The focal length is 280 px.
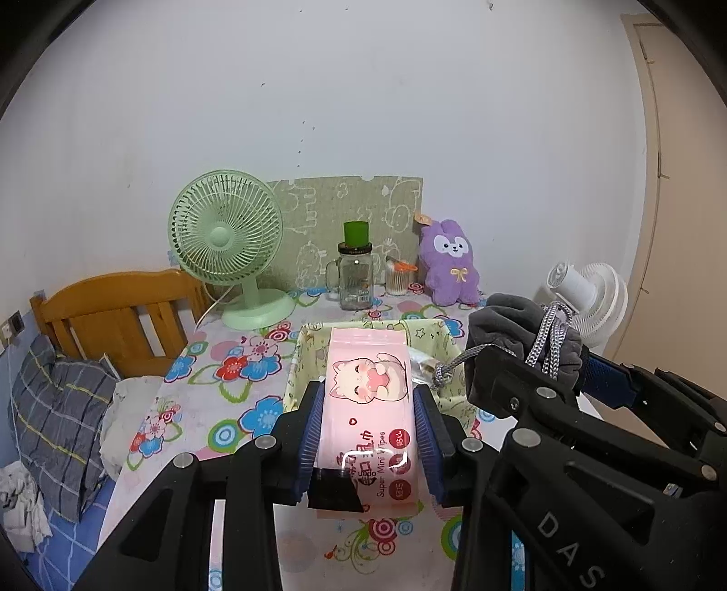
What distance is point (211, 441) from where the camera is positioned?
0.292 m

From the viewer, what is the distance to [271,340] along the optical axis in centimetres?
51.2

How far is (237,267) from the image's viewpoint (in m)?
0.462

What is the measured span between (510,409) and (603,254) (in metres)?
1.202

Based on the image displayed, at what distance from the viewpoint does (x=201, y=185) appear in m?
0.385

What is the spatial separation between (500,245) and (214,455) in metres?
0.841

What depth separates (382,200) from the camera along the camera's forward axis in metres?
0.664

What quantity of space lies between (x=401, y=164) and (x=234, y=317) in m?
0.526

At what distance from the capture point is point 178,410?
332 mm

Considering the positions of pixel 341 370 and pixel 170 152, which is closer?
pixel 341 370

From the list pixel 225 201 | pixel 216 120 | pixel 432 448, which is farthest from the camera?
pixel 216 120

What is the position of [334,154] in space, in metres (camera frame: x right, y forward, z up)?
(-0.069, 0.602, 0.334)

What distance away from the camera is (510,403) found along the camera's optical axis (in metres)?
0.082

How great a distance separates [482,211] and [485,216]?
0.021 metres

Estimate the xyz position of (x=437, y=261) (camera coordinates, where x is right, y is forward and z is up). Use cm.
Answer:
(17.0, 63.2, 8.0)

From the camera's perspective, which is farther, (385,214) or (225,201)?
(385,214)

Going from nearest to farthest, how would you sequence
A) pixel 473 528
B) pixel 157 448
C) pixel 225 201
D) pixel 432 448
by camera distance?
pixel 473 528, pixel 432 448, pixel 157 448, pixel 225 201

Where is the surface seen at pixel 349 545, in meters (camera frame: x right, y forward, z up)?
(-0.014, 0.186, -0.234)

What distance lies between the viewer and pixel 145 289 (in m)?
0.614

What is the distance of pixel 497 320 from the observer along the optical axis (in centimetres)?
11.2

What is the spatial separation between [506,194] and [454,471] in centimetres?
80.8

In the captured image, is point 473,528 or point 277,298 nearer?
point 473,528

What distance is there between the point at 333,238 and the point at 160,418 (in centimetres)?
55.0
